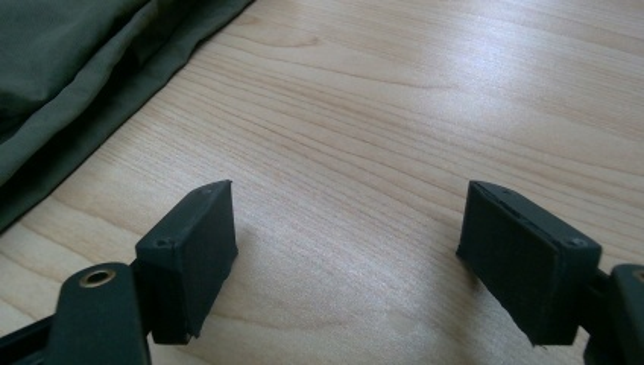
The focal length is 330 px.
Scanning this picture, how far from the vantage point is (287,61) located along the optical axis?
14.7 centimetres

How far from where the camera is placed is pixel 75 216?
110mm

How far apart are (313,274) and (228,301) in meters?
0.026

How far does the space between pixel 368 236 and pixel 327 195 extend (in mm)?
20

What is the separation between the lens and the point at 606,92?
0.445 feet

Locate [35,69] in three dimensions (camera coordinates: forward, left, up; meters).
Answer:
(0.117, 0.102, 0.040)

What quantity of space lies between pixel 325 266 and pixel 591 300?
0.063 m

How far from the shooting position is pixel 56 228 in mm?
108

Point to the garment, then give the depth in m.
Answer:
(69, 76), 0.117 m

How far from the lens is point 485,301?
9.5 cm

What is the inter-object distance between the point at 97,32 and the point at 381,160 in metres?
0.113

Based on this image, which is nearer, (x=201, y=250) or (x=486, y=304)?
(x=201, y=250)

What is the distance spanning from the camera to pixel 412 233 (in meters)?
0.106

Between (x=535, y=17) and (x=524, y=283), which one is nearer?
(x=524, y=283)

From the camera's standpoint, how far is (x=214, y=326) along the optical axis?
9.3 cm

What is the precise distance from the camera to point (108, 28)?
0.119m

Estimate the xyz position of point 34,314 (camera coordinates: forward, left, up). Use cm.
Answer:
(9.5, 8.3, -3.8)

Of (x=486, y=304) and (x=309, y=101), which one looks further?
(x=309, y=101)
